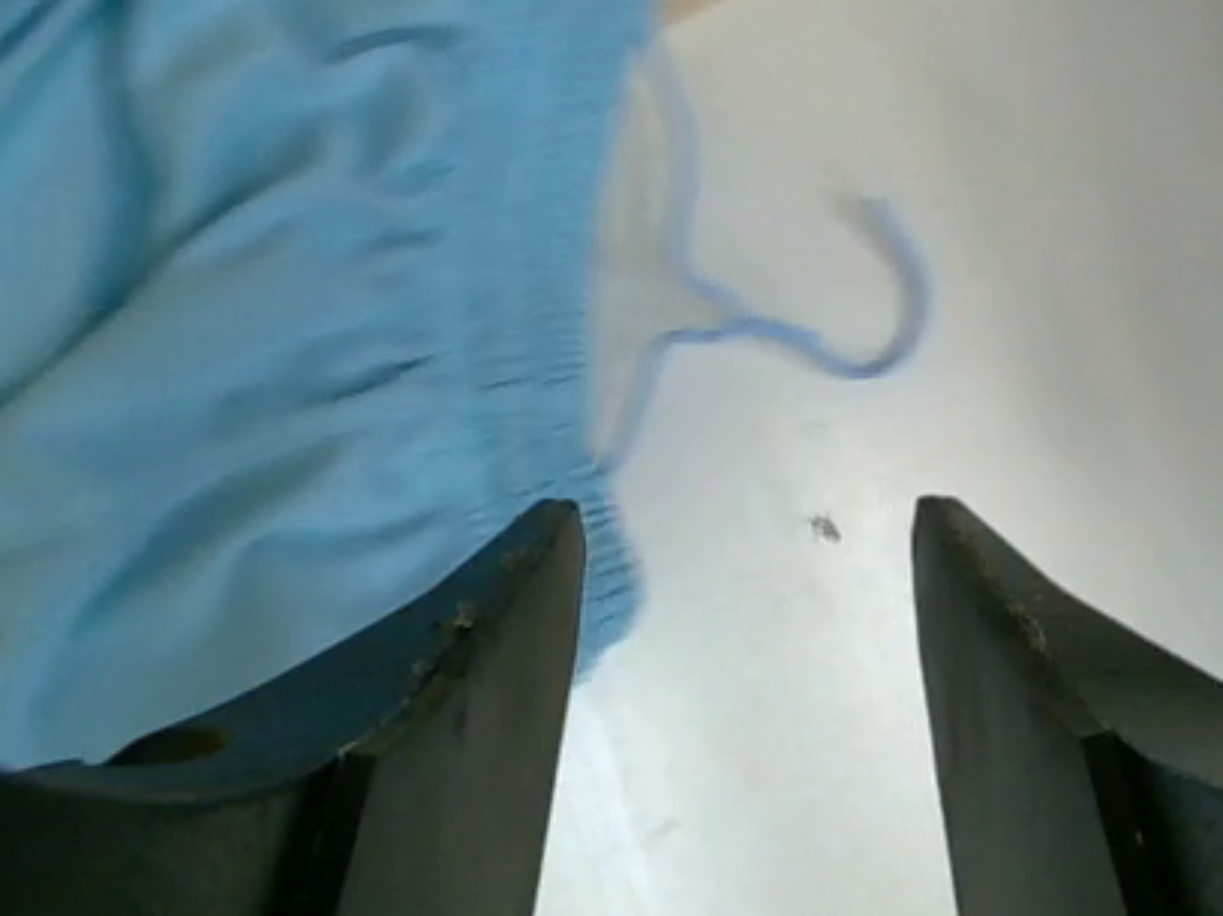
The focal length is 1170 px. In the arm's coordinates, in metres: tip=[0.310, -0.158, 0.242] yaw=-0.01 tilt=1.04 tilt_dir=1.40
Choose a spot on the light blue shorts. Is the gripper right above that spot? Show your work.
Light blue shorts: at (208, 229)
Spot straight below the gripper: (563, 520)
Offset right in the image ≈ -0.099 m
Offset up in the image ≈ 0.077 m
Image right, in the arm's axes = (cos(yaw), sin(yaw)) = (cos(-0.01), sin(-0.01)) = (1.000, -0.010)
Image up, in the arm's axes = (-sin(yaw), cos(yaw)) = (0.010, 1.000)
Move = offset right · image right + offset up · image up = -0.099 · (1.000, -0.010) + 0.077 · (0.010, 1.000) = (-0.098, 0.078) m
Goal = tip + move = (0.310, -0.158) + (-0.098, 0.078) = (0.212, -0.080) m
Length of the move = √((-0.098)² + 0.078²) = 0.125 m
Lined up (within 0.02 m)? 0.125 ≥ 0.02, so no
